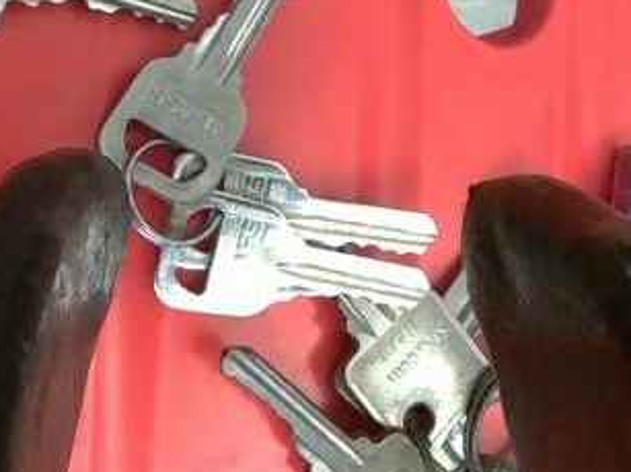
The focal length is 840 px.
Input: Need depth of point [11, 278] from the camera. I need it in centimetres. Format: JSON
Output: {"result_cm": 6.7}
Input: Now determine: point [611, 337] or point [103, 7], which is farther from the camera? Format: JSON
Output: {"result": "point [103, 7]"}
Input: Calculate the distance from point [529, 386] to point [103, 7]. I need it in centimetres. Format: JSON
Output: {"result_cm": 8.0}
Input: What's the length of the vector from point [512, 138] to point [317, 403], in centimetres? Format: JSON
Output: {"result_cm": 6.4}
